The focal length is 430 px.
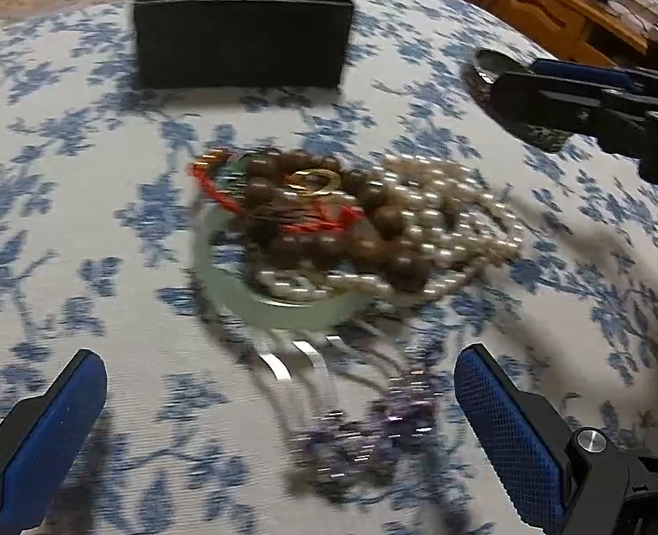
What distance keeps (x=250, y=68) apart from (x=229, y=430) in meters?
0.198

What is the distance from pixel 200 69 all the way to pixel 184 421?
0.635ft

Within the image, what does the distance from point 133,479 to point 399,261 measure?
111 mm

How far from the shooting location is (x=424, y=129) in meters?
0.244

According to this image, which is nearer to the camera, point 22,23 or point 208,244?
point 208,244

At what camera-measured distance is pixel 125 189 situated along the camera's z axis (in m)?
0.175

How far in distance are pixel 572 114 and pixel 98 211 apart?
18.8 centimetres

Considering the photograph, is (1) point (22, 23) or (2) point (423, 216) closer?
(2) point (423, 216)

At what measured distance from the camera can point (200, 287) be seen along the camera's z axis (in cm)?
15.3

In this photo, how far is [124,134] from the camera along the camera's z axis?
198 mm

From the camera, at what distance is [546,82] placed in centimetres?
12.9

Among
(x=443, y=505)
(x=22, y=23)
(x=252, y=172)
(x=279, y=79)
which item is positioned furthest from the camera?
(x=22, y=23)

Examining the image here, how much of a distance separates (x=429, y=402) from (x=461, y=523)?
4.4 centimetres

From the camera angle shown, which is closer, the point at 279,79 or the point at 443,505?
the point at 443,505

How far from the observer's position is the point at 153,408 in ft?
0.404

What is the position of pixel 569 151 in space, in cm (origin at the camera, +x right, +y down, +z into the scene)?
(17.5, -7.8, 26.8)

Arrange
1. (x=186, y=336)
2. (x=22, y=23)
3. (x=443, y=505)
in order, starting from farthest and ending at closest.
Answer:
(x=22, y=23) → (x=186, y=336) → (x=443, y=505)

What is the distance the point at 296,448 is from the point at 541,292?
0.129m

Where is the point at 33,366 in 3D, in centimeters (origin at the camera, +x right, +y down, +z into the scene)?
(-9.9, 3.7, 12.0)

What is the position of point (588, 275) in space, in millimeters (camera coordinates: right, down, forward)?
(136, 7, 195)

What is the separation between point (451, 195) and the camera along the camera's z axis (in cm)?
18.6

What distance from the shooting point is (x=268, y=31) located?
0.213 metres

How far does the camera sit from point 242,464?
0.389 feet
